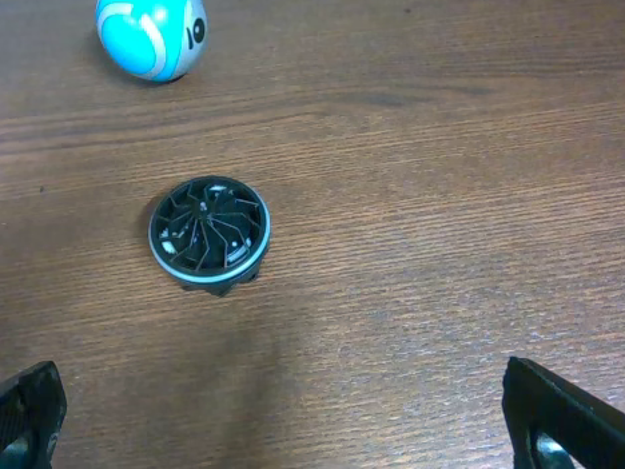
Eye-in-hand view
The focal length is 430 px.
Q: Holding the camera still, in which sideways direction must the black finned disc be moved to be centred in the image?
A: right
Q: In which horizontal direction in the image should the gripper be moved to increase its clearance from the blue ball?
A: right
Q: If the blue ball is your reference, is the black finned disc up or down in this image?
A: down
